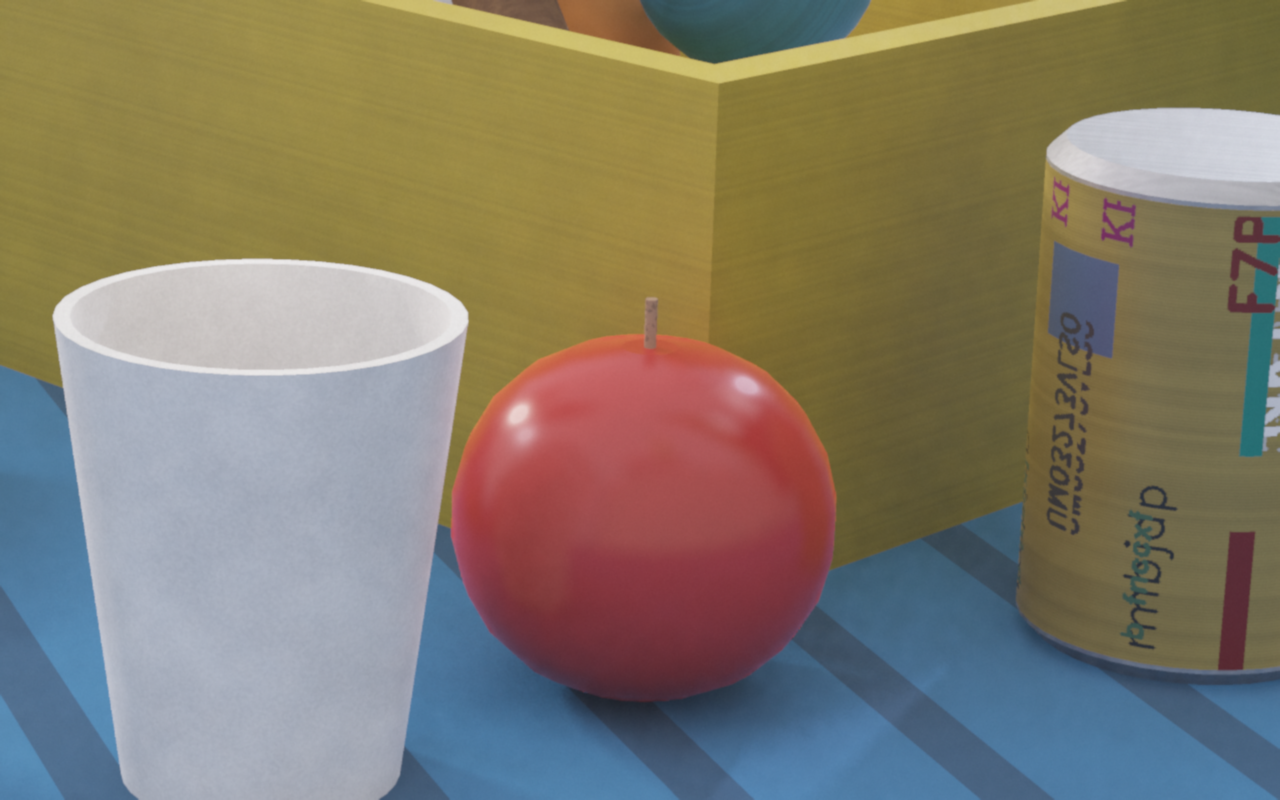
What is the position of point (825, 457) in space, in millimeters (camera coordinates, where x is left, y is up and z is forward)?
(-38, -12, 746)

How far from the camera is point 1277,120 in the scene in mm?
792

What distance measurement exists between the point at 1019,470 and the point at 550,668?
0.184m

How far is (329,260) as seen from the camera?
86.1cm

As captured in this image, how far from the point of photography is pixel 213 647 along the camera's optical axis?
671 mm

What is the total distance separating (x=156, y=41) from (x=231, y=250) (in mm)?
55

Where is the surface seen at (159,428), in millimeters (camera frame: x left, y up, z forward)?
(87, -5, 655)

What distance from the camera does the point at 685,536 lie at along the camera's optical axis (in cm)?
71.3

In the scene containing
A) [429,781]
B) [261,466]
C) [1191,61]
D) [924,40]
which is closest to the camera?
[261,466]

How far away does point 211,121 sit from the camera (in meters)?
0.881

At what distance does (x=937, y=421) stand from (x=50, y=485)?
8.35 inches

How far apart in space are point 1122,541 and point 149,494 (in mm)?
216

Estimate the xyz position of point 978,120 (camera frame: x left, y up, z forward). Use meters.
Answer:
(-0.078, 0.064, 0.833)

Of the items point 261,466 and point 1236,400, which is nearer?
point 261,466

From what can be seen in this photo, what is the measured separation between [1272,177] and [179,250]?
289mm

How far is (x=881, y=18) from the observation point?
3.448 feet

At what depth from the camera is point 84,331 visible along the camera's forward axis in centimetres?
69.2

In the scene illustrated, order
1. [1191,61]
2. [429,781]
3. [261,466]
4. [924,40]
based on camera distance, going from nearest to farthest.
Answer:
[261,466], [429,781], [924,40], [1191,61]

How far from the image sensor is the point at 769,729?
0.740m

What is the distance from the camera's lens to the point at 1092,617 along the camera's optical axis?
0.772 metres

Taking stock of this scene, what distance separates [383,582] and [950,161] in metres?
0.212

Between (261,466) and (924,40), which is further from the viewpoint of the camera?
(924,40)

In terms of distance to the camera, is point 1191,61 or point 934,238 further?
point 1191,61
